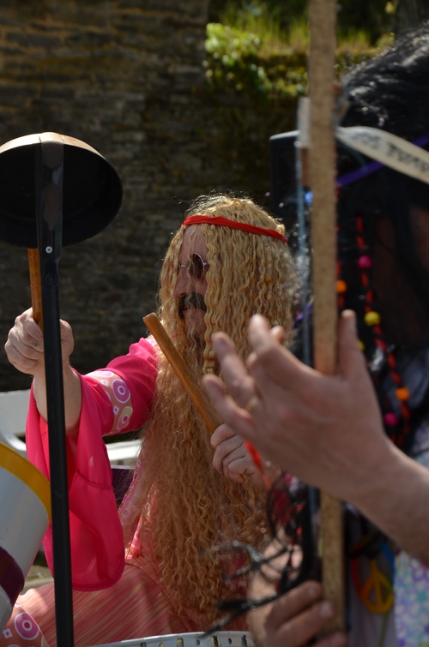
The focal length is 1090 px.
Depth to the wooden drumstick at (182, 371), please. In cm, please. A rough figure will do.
I'd say 202 cm.

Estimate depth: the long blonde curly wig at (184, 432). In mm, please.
2124 mm or so.

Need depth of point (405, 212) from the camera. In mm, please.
About 1350 mm.

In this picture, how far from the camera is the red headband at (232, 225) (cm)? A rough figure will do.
I'd estimate 221 cm.

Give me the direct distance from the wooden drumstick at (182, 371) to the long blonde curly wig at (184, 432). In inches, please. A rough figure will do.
My estimate is 6 in.

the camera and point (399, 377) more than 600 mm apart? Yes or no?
yes

